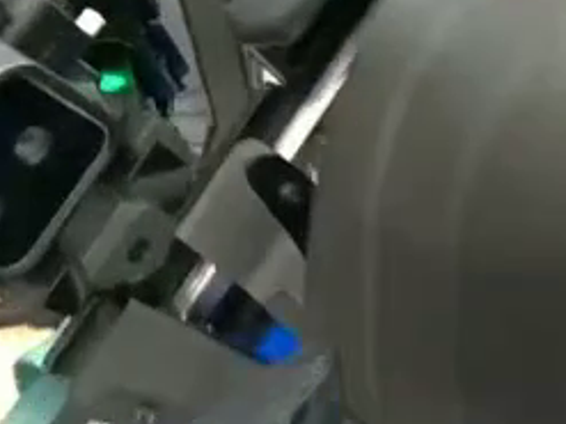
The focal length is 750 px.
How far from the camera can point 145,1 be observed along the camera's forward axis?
0.293 meters

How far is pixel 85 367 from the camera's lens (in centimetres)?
19.3

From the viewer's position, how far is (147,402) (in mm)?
194

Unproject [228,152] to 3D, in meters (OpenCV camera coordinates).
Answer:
(-0.013, -0.015, 0.194)

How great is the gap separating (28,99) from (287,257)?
0.065 m

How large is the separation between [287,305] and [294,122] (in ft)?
0.172

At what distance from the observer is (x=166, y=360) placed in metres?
0.190

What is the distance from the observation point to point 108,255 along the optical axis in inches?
7.42

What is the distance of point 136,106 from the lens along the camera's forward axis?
20.4 cm

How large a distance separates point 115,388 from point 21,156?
59mm

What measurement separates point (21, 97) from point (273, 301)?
0.227 ft

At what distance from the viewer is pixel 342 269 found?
0.441ft

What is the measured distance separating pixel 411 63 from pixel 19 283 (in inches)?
4.58

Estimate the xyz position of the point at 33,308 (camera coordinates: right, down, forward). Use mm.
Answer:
(-60, 24, 200)

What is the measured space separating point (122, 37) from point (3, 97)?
0.446ft

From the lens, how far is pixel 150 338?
0.620ft

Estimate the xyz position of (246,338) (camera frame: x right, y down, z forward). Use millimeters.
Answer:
(-8, 32, 195)

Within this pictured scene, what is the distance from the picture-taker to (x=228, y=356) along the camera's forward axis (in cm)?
18.1
